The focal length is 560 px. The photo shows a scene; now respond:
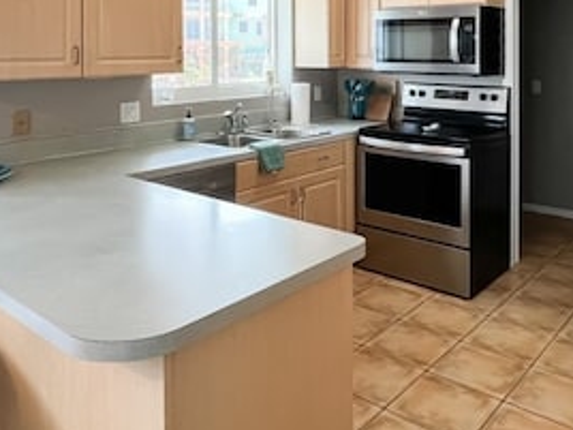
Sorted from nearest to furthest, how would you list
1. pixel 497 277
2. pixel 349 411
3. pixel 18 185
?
pixel 349 411, pixel 18 185, pixel 497 277

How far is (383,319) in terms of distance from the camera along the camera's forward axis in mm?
3203

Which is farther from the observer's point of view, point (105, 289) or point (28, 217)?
point (28, 217)

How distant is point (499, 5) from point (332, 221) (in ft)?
5.85

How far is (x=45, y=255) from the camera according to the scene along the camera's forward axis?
1.55 meters

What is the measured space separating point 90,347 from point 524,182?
4.88 meters

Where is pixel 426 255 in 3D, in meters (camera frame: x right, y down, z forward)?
(0.87, 0.22, 3.51)

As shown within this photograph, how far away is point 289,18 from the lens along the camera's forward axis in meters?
4.10

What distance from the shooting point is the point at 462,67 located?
3.35 m

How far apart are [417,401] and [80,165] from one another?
6.02 ft

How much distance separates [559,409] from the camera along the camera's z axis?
7.91 feet

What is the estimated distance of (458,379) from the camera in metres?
2.63

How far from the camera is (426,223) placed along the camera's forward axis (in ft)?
11.4

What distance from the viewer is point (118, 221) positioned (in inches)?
71.7

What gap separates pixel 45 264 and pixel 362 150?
8.30 ft

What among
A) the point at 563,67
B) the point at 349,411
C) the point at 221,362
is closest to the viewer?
the point at 221,362

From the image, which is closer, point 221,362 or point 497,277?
point 221,362

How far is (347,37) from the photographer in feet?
13.1

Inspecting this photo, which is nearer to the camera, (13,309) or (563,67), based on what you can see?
(13,309)

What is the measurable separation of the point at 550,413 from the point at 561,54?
11.4ft

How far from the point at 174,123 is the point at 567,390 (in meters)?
2.45

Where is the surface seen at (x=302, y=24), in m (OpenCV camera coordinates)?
(0.12, -1.45, 4.01)

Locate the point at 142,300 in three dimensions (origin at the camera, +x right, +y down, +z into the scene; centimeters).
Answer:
(-30, 16, 126)
